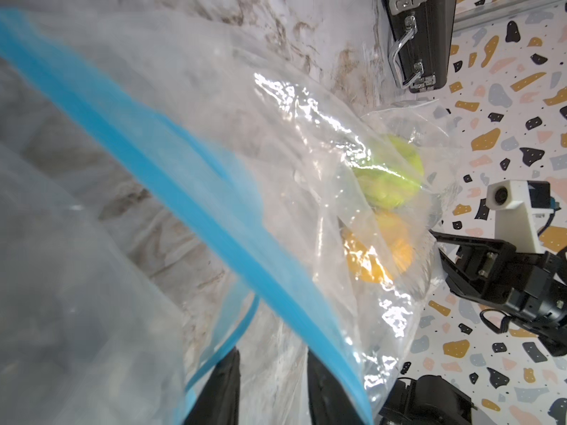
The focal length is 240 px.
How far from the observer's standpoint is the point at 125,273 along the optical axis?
0.288 feet

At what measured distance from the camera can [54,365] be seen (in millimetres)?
72

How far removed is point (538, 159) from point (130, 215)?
0.804 metres

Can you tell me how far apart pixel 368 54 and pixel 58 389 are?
35.8cm

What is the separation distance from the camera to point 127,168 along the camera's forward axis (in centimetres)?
8.6

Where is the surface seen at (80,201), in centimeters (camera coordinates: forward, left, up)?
(7.5, 6.6, 0.3)

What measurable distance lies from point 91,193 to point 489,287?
1.149ft

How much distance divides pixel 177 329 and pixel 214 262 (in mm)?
33

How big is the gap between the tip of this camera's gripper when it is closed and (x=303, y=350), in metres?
0.148

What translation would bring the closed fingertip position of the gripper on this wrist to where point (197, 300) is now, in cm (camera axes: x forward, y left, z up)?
(2.3, 4.0, 1.2)

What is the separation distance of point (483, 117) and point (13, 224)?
0.829 metres

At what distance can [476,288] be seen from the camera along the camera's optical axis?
270 mm

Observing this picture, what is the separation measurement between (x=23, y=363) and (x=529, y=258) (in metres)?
0.384

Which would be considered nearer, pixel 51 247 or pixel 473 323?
pixel 51 247

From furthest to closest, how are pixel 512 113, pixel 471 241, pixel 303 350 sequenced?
pixel 512 113 > pixel 471 241 > pixel 303 350

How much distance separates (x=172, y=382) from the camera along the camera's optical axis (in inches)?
4.25

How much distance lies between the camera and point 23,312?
0.065 metres

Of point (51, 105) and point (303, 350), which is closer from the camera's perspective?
point (51, 105)

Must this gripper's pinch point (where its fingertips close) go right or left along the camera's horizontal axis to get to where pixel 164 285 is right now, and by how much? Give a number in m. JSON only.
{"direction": "left", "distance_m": 0.048}

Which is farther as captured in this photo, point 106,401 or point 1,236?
point 106,401

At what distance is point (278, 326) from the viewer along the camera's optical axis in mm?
182

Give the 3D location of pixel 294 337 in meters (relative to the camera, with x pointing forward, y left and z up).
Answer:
(0.205, -0.009, -0.102)

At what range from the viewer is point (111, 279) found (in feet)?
0.275

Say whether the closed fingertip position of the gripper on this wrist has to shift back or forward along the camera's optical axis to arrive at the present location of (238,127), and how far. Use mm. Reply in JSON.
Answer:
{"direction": "forward", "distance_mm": 36}

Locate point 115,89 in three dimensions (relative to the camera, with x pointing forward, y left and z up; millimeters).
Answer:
(81, 58, 39)

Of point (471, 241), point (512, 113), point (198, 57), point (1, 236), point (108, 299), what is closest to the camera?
point (1, 236)

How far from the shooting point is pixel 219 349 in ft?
0.435
